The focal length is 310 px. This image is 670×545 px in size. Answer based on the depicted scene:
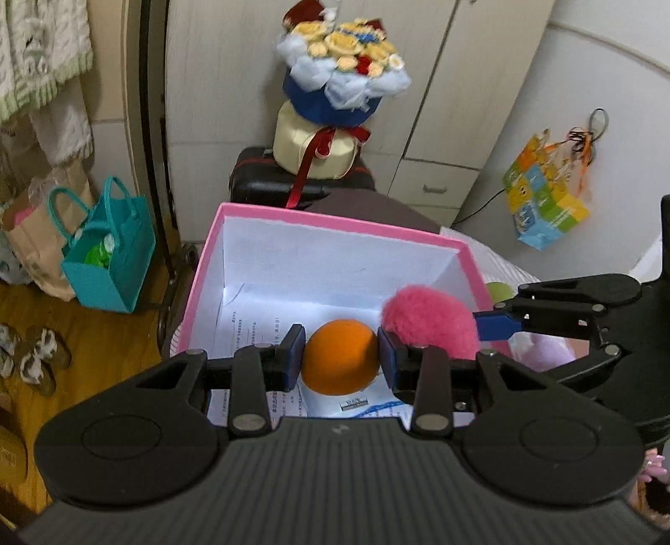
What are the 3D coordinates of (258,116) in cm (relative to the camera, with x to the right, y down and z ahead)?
(-21.0, -37.5, 74.7)

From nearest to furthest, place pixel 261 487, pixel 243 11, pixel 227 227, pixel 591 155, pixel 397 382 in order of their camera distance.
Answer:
pixel 261 487
pixel 397 382
pixel 227 227
pixel 243 11
pixel 591 155

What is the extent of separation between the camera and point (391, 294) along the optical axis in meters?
0.298

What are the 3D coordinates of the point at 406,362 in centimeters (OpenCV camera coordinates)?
(2.5, 3.8, 10.8)

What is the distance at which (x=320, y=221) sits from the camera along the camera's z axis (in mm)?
232

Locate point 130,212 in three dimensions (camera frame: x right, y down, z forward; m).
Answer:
(-0.605, -0.135, 0.758)

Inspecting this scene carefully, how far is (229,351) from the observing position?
24.9cm

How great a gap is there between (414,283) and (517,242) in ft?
2.614

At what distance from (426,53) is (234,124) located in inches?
21.73

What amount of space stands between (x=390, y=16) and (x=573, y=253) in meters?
0.775

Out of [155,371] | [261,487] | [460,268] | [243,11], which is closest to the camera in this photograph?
[261,487]

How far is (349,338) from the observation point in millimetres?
139

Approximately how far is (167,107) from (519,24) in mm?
1040

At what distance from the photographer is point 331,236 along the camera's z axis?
0.242 meters

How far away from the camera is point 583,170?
23.62 inches

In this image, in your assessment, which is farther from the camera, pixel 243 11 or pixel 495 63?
pixel 495 63

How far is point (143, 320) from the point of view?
2.884ft

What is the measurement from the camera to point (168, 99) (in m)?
0.637

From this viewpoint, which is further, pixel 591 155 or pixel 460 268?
pixel 591 155

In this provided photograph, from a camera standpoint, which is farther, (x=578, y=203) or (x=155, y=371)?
(x=578, y=203)

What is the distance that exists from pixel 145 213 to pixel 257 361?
2.921ft

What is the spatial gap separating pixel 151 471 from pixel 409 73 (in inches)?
35.89

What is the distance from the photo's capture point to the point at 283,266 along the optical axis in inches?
10.37
